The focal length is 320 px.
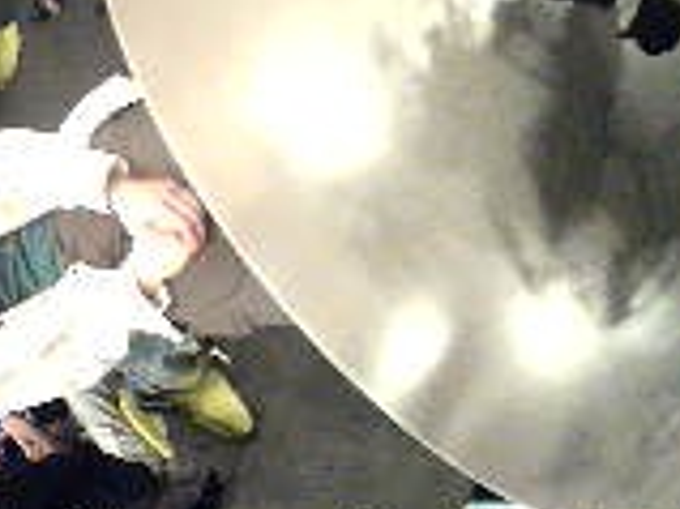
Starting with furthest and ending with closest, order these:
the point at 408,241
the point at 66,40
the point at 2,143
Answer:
the point at 66,40, the point at 2,143, the point at 408,241

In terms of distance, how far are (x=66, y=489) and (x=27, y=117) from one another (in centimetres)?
214.6

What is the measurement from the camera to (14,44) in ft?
3.75

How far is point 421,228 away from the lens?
0.364ft

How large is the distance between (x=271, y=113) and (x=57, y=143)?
1.628 ft

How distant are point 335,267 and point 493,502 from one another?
249 millimetres

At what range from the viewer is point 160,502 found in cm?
79.1

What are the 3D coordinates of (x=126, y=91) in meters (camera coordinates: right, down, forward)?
(-0.343, -0.275, 0.417)

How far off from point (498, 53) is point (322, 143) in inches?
2.59

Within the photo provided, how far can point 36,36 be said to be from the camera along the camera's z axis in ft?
3.64

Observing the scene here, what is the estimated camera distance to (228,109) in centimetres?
11.8

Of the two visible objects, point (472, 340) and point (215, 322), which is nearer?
point (472, 340)

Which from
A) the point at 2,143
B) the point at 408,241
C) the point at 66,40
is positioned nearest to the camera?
the point at 408,241

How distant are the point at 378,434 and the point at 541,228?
1309mm

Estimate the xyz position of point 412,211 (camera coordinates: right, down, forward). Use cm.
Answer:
(2.5, -1.4, 11.0)

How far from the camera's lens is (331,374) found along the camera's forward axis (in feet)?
3.83

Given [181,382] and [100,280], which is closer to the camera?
[100,280]

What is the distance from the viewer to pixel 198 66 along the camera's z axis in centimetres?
11.6

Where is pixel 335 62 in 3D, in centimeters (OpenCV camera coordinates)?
(0.1, -6.6, 10.1)

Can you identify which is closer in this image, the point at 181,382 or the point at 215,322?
the point at 215,322

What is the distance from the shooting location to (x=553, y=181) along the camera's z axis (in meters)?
0.09

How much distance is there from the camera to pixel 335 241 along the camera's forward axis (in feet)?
0.40

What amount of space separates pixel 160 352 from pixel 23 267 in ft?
2.28
